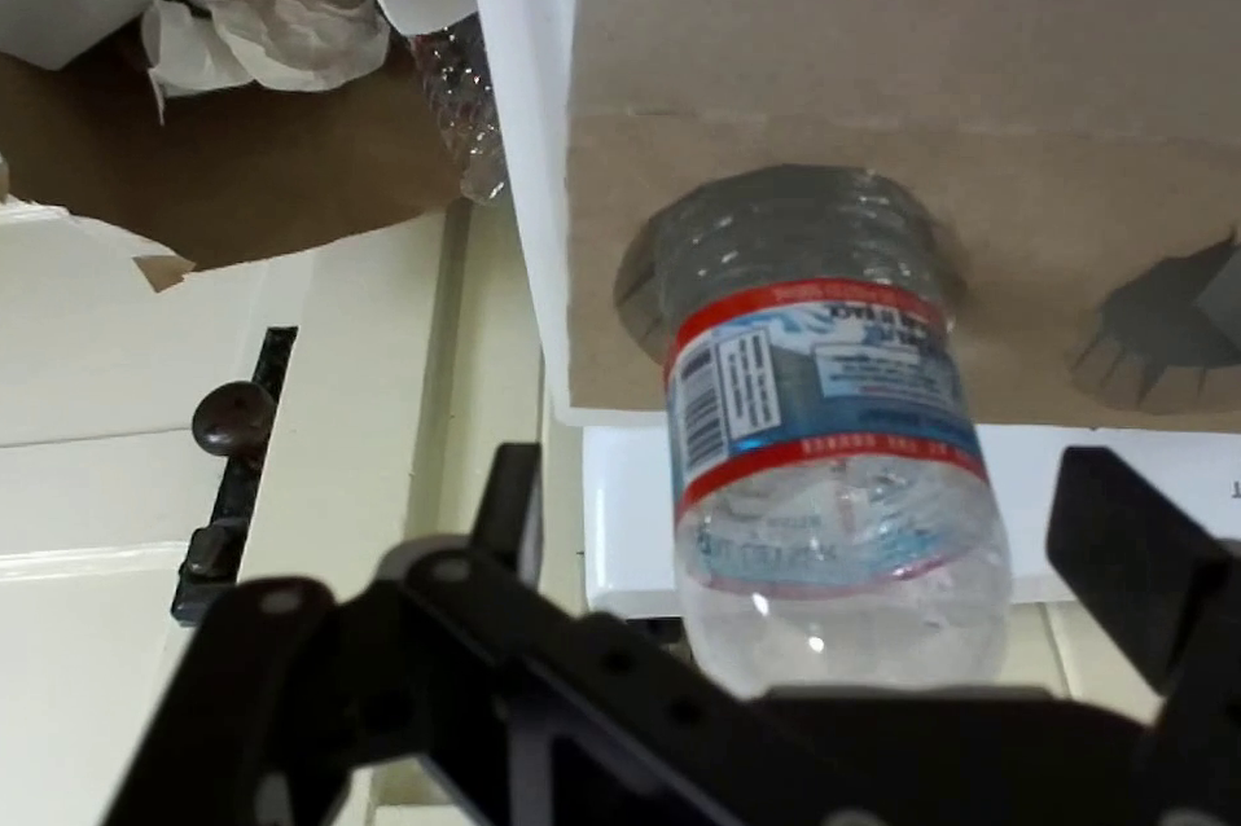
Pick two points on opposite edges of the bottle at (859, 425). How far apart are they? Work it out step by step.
Real span ≈ 5.5 cm
Edges: (671, 438), (967, 418)
Apparent span = √((967 − 671)² + (438 − 418)²) = 297 px
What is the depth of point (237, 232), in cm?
52.8
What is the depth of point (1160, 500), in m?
0.133
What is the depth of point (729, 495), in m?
0.167
